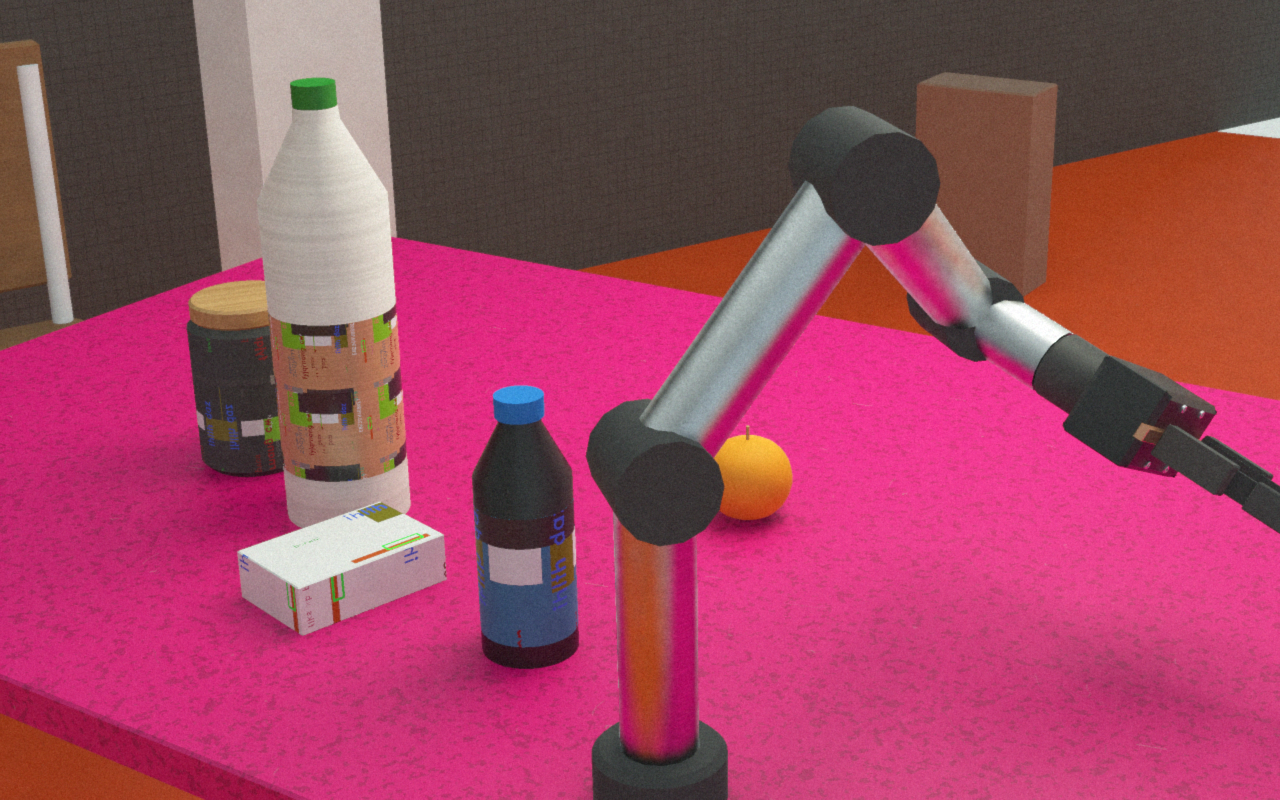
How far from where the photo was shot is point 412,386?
1.583m

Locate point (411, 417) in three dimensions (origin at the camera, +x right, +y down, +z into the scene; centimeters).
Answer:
(-18.6, 1.4, 151.7)

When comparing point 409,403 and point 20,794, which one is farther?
point 20,794

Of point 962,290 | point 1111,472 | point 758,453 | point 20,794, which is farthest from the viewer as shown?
point 20,794

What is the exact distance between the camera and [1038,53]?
4.955 meters

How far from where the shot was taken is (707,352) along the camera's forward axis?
899 mm

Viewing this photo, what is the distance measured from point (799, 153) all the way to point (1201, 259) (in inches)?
142.02

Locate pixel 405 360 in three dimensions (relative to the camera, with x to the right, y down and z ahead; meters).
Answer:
(-0.206, -0.035, 1.643)

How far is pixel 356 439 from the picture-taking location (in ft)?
4.234

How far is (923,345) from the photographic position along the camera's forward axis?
1649 mm

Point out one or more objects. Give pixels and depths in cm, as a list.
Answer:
- box (341, 567): 118.7 cm

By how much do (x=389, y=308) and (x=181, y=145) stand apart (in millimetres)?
2570

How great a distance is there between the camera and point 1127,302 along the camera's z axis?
4.022m

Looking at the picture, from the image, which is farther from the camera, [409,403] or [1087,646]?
[409,403]

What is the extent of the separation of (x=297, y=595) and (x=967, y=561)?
442 millimetres

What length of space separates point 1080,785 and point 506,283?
97.6 cm

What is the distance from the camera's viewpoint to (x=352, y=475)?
4.262ft

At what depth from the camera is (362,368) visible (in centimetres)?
127.6
